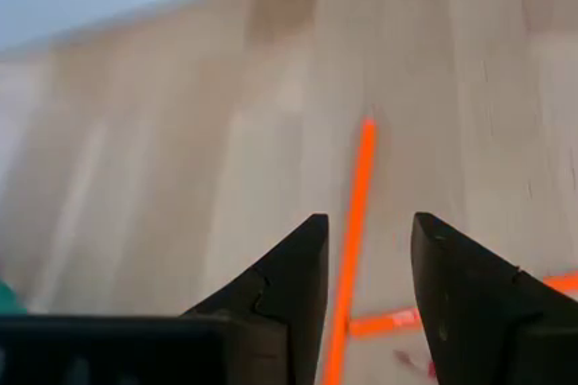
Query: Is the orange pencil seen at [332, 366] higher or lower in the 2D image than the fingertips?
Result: lower
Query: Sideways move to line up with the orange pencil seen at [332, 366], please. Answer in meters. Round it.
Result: left 0.01 metres
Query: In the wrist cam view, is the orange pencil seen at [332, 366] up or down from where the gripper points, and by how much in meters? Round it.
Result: down 0.11 metres
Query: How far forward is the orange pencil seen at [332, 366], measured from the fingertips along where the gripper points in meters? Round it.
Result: 0.06 metres
